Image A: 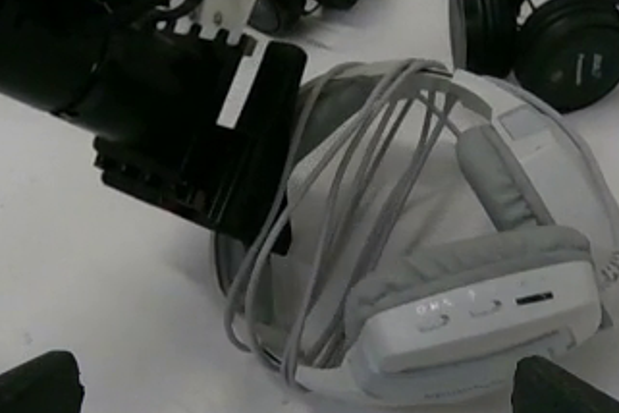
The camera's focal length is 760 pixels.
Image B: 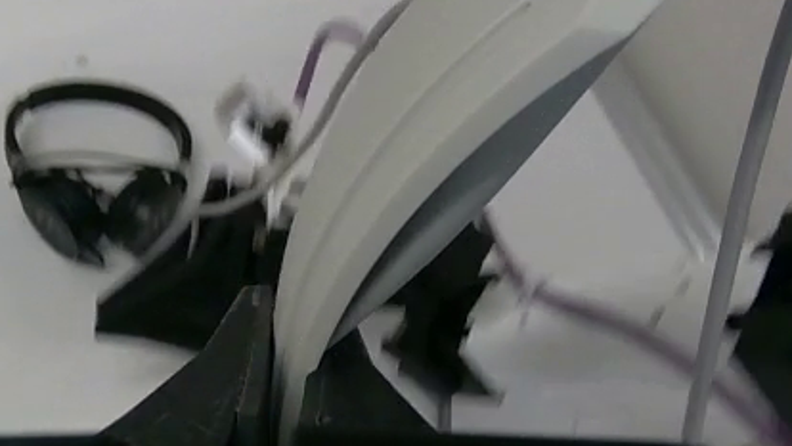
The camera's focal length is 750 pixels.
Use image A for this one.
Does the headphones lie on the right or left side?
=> right
